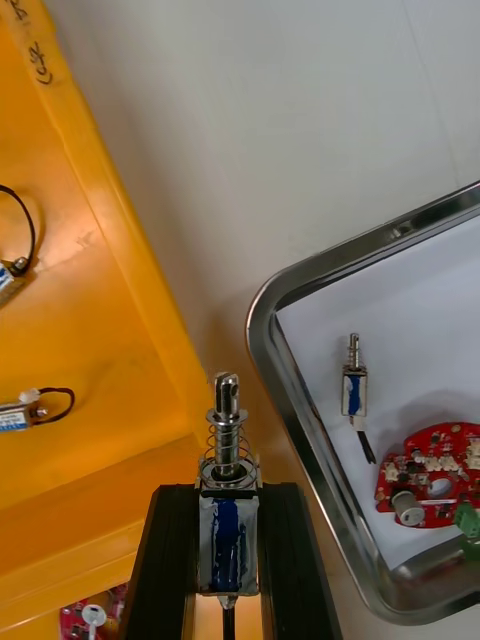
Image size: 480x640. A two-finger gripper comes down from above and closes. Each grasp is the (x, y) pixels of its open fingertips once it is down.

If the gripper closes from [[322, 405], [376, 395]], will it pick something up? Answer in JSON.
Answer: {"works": true}

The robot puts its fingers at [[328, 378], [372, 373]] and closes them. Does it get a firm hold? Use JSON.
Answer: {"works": true}

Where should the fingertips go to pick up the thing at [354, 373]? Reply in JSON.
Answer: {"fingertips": [[321, 407], [376, 397]]}

